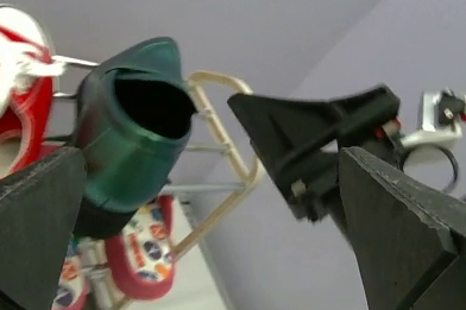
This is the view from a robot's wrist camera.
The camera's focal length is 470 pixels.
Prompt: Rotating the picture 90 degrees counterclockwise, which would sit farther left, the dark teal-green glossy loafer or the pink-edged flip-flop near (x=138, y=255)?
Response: the dark teal-green glossy loafer

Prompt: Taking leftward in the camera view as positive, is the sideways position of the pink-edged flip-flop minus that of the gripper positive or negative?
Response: positive

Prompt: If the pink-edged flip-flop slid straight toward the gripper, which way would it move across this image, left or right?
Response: right

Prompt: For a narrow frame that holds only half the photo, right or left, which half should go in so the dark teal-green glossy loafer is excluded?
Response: right

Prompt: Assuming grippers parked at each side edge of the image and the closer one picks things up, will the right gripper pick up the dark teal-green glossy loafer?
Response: no

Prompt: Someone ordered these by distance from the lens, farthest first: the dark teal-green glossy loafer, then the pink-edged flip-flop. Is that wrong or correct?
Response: wrong

